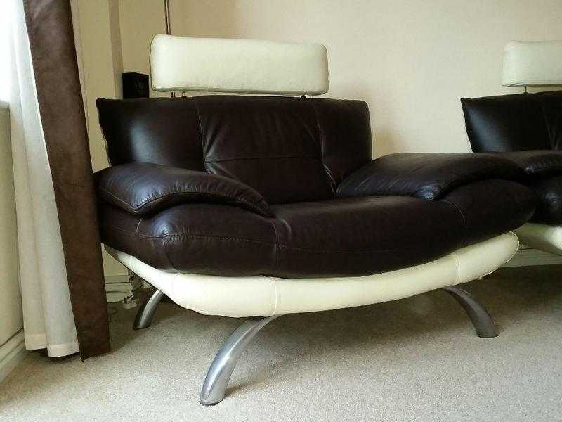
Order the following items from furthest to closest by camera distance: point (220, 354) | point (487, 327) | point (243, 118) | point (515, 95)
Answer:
1. point (515, 95)
2. point (243, 118)
3. point (487, 327)
4. point (220, 354)

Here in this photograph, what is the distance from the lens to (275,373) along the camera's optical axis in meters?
1.41

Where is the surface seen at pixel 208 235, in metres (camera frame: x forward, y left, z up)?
(1.13, 0.16, -0.05)

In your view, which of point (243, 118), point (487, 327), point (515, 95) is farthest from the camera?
point (515, 95)

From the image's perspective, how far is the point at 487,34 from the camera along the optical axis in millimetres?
2609

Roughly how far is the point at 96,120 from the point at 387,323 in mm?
1381

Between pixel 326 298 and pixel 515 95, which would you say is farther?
pixel 515 95

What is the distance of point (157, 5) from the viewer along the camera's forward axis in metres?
2.35

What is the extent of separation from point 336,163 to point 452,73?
997 mm

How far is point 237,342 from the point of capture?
1.26 m

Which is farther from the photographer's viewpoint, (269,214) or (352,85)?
(352,85)

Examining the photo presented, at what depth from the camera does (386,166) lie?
1825mm

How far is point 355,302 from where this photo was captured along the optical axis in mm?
1331

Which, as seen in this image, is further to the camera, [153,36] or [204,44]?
[153,36]

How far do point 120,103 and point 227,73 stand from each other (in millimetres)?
407

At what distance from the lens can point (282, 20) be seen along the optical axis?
2482 millimetres

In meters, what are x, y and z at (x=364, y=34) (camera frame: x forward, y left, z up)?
(2.55, -0.41, 0.87)

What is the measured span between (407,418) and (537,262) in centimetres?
184

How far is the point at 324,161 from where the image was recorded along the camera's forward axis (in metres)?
2.06

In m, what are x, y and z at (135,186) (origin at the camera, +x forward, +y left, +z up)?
(1.25, 0.35, 0.06)

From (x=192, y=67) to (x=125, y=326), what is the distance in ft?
3.15

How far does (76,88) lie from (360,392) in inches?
43.8

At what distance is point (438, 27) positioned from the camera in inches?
102
